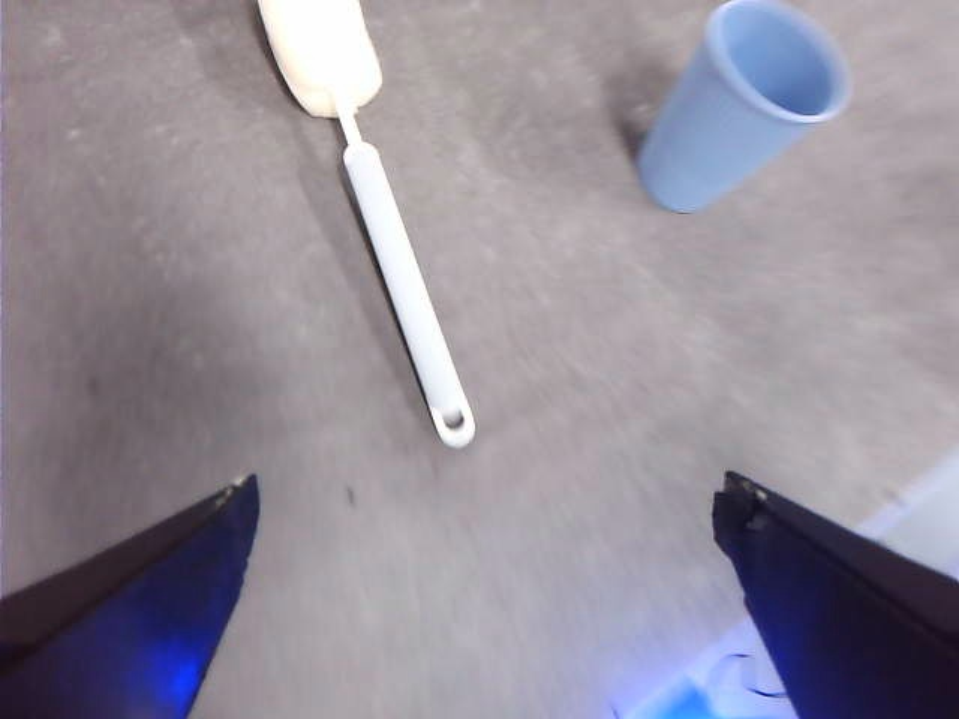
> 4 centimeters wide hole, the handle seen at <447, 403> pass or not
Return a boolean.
True
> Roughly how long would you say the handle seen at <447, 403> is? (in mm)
171 millimeters
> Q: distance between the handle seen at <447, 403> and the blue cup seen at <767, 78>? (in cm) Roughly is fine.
26 centimeters
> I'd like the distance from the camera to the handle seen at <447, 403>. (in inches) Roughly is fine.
13 inches
